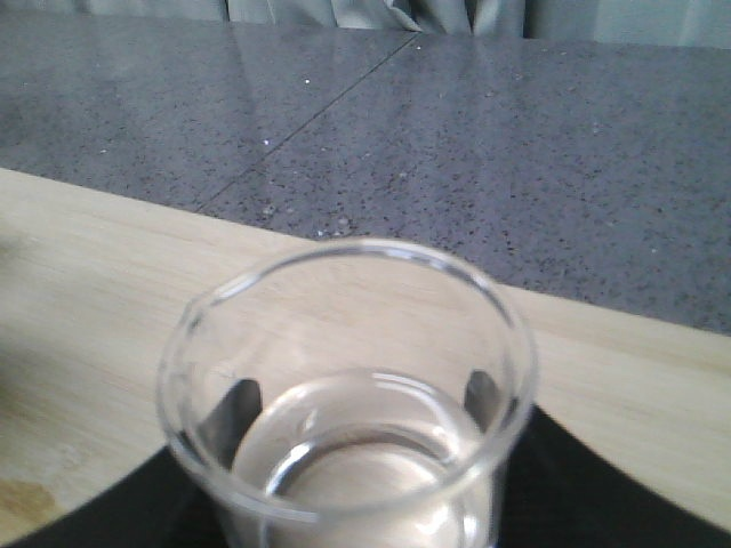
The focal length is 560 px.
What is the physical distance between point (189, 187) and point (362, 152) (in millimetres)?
91

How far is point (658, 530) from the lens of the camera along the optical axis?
6.3cm

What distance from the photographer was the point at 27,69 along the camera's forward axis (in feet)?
1.521

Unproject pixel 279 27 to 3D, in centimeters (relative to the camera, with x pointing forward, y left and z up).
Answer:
(51.7, 8.3, 21.5)

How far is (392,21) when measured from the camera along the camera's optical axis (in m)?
0.482

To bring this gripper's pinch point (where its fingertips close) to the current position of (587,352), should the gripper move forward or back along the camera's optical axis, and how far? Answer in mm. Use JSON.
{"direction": "forward", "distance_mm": 33}

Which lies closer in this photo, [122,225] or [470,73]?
[122,225]

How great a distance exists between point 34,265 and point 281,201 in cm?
10.4

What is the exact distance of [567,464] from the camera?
7.9cm

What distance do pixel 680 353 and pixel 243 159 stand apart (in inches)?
9.01

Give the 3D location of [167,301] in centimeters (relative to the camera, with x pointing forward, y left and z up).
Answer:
(18.0, 6.5, -1.3)

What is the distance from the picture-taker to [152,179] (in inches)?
11.37

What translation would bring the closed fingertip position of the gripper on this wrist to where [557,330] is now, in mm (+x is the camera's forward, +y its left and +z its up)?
(40, -52, 13)

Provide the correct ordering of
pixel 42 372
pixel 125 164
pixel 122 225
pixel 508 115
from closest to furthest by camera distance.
pixel 42 372
pixel 122 225
pixel 125 164
pixel 508 115

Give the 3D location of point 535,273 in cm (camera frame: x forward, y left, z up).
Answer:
(20.8, -6.1, -0.4)

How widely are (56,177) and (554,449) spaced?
11.72 inches

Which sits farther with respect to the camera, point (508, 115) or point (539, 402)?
point (508, 115)

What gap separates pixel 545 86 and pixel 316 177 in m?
0.175

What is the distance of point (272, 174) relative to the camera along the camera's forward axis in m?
0.287

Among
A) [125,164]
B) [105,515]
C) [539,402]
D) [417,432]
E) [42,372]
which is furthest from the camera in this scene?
[125,164]

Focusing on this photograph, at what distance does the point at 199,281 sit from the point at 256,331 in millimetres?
103

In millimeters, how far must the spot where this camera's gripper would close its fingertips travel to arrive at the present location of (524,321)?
58

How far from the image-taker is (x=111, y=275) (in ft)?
0.634

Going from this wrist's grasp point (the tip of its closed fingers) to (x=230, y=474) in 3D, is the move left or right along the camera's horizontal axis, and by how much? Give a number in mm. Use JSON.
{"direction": "left", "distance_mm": 22}

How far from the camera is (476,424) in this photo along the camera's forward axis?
0.108 metres

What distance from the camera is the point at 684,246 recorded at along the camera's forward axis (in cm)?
21.6

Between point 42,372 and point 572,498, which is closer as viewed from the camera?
point 572,498
